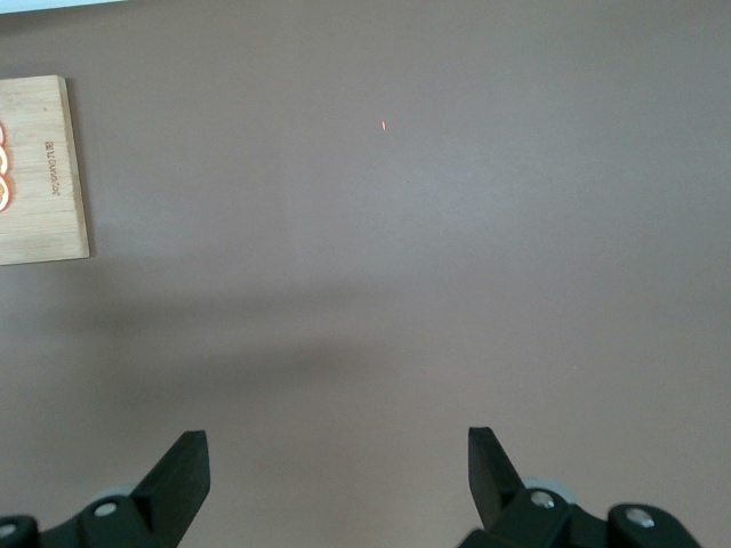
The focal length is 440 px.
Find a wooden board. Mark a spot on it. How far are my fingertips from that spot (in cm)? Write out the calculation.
Where the fingertips would meet: at (339, 436), depth ~ 16.4 cm
Wooden board: at (41, 217), depth ~ 58.1 cm
Forward = object depth - fingertip depth = 58.1 - 16.4 = 41.7 cm
Right of the fingertips ~ -42.3 cm
Down from the fingertips ~ -13.7 cm
Distance = sqrt(forward**2 + right**2 + down**2) = sqrt(41.7**2 + (-42.3)**2 + (-13.7)**2) = 61.0 cm
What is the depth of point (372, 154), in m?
0.578
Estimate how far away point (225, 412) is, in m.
0.614
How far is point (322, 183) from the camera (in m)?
0.584
